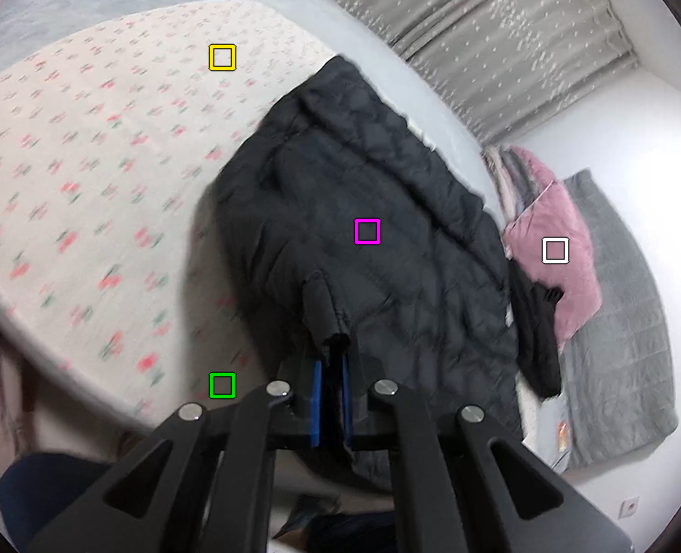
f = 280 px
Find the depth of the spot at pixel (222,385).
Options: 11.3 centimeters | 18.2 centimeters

18.2 centimeters

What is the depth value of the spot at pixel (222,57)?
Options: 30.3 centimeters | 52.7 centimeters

30.3 centimeters

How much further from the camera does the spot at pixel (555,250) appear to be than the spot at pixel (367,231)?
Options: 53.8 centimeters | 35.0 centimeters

53.8 centimeters

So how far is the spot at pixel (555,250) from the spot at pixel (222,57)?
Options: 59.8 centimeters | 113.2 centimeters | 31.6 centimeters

113.2 centimeters

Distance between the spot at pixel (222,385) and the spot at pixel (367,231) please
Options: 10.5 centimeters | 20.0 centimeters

20.0 centimeters

